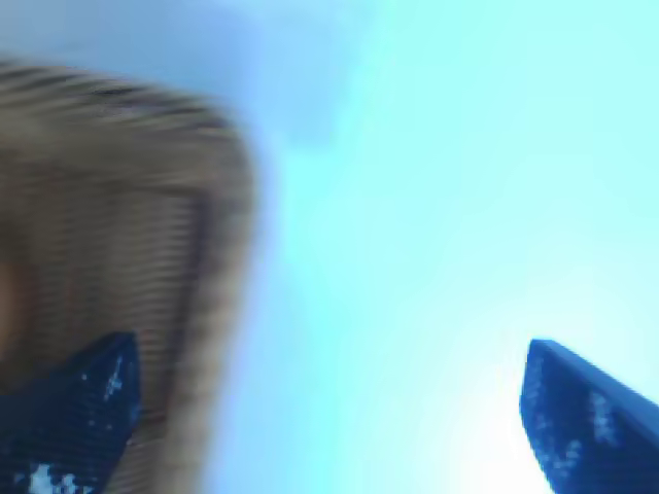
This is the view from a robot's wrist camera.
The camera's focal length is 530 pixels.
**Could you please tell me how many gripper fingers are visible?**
Two gripper fingers.

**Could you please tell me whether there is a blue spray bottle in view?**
No, there isn't.

**What is the distance between the basket near (x=125, y=258) and the table near (x=412, y=206), measured point to point?**
The distance is about 146 mm.

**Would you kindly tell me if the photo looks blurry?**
Yes, it does.

